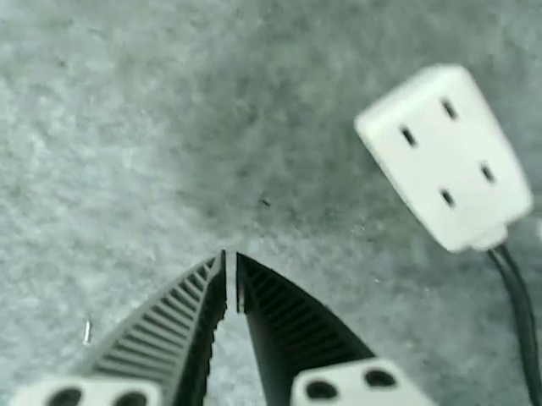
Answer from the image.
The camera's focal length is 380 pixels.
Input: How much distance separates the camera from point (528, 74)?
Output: 10.0 cm
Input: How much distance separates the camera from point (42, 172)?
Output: 11.6 cm
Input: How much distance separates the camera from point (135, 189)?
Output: 11.6 cm
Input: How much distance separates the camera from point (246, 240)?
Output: 12.2 cm
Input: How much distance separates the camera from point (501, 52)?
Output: 9.8 cm
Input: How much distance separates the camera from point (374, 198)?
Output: 11.6 cm
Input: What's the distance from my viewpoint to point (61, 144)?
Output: 11.2 cm
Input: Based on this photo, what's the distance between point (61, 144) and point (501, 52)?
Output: 12.2 cm
